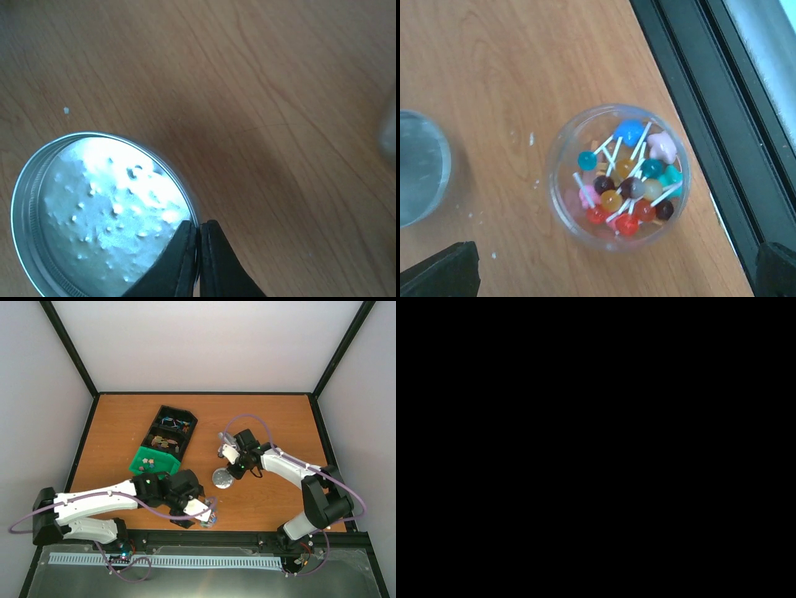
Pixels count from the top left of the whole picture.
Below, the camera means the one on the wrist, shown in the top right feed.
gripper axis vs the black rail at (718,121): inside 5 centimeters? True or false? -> false
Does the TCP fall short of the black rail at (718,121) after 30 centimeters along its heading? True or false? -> false
